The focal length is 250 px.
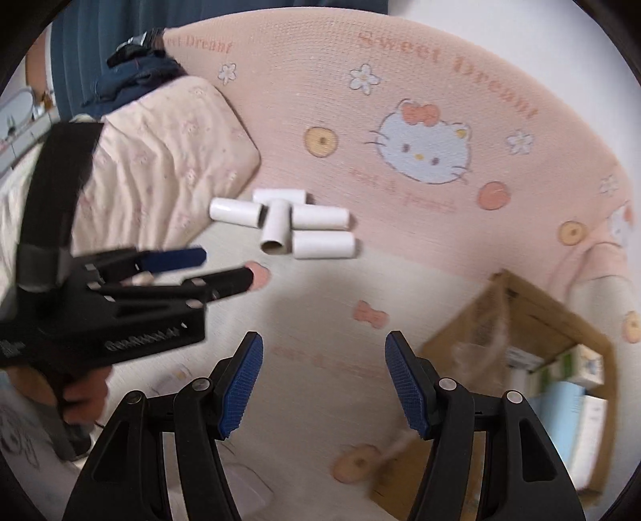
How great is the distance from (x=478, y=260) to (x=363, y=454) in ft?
1.339

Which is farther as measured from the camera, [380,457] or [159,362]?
[159,362]

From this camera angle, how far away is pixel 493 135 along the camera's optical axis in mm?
308

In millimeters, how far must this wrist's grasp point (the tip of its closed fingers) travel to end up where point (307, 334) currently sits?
215

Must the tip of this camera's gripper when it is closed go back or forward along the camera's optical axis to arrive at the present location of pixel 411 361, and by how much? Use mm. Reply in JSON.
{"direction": "back", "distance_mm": 41}

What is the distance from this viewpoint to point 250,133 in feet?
1.538

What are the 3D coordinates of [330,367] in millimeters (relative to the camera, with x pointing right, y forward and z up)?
(11, 311, -129)

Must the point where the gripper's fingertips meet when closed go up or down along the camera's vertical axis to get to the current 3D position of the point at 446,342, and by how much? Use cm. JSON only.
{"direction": "down", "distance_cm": 4.5}

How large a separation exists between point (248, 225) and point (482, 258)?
1.520 feet

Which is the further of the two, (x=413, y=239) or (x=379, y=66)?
(x=413, y=239)

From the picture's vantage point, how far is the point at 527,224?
361 millimetres

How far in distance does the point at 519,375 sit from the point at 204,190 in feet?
2.023

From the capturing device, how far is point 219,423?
0.061 meters

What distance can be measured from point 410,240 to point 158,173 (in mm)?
494

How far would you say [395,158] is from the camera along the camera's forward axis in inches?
16.14

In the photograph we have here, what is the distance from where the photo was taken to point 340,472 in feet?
0.738

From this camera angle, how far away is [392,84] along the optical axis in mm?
326

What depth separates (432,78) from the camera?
292mm

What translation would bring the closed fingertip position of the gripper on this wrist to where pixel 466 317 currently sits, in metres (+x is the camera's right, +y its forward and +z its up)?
(0.149, 0.094, -0.013)

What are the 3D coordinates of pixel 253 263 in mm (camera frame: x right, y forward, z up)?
(-113, 398, 12)

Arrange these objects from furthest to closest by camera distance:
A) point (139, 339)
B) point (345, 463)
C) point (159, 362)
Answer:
point (159, 362) → point (345, 463) → point (139, 339)

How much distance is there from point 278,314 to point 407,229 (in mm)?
296

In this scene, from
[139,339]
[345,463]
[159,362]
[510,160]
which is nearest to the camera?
[139,339]

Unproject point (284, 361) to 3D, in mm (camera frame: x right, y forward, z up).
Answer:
(-50, 309, -121)

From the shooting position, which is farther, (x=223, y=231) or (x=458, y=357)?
(x=223, y=231)

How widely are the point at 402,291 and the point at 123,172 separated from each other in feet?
1.728

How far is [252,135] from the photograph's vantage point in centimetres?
47.1
